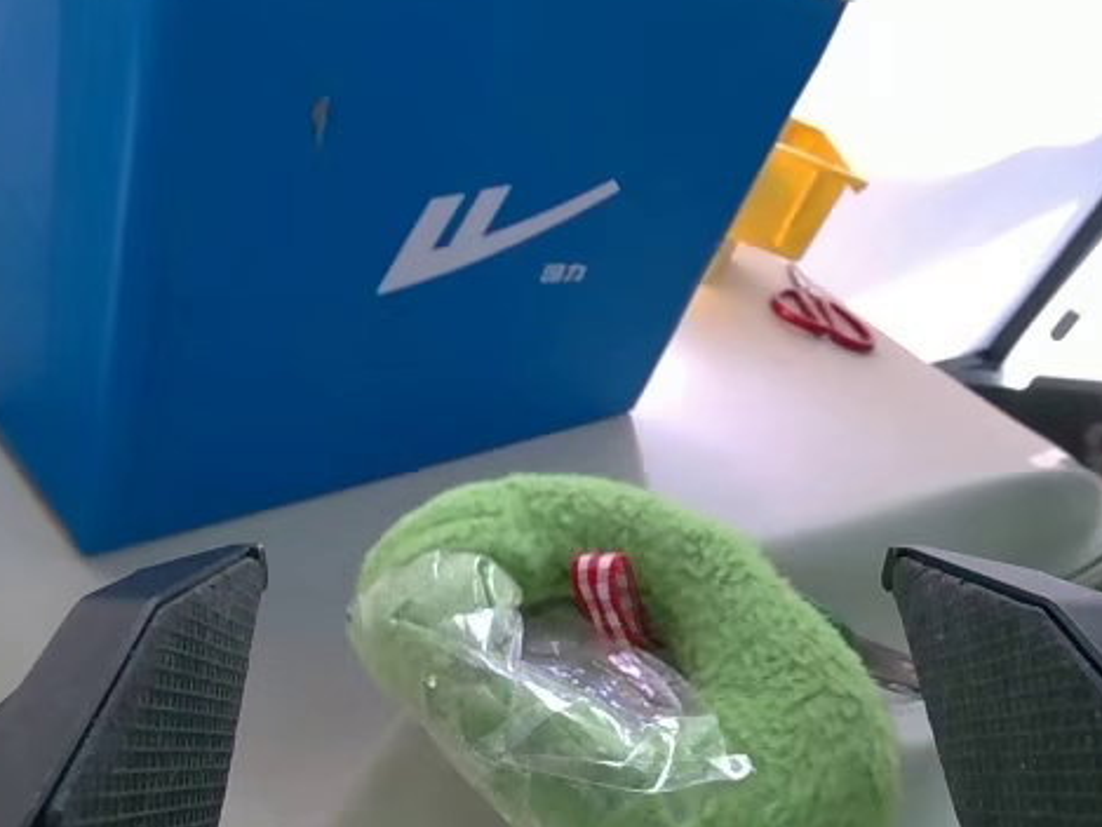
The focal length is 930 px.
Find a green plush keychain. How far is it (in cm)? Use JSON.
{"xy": [724, 825], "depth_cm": 10.4}
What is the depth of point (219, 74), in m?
0.219
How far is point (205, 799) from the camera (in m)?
0.084
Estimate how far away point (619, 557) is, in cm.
12.9
